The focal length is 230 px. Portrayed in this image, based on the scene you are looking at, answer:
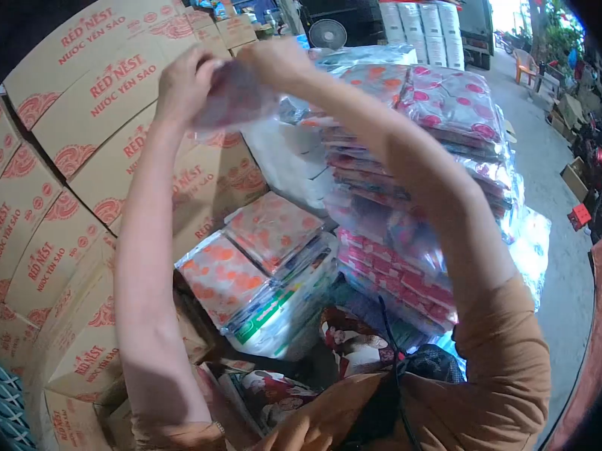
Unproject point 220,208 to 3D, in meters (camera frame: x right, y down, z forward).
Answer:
(-0.315, -0.067, 0.864)

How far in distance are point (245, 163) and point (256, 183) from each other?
10.4 centimetres

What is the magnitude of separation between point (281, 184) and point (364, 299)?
49.4cm

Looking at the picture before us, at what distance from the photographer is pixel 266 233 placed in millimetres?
703

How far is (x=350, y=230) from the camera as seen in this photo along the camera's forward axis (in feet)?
1.845

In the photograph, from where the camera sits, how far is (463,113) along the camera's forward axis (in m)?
0.293

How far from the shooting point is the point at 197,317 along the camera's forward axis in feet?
2.588

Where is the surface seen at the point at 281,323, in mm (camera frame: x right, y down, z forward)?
(-59, 313, 691)

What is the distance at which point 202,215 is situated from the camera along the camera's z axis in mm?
826

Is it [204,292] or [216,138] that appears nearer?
[204,292]

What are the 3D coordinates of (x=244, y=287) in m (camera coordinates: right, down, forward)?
(-0.160, 0.178, 0.635)

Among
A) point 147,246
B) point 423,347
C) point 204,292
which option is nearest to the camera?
point 147,246

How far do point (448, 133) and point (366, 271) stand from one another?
432 mm

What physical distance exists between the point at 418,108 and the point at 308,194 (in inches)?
17.92

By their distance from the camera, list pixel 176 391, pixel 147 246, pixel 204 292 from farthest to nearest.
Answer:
pixel 204 292, pixel 147 246, pixel 176 391

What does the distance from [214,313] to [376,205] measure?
0.513 meters

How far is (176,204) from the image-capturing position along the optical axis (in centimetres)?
73.2

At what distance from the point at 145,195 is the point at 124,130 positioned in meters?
0.517

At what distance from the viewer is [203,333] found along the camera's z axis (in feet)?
2.379

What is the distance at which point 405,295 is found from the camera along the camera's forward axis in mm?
540

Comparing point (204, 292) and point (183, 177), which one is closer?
point (204, 292)

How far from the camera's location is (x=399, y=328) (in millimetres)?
592
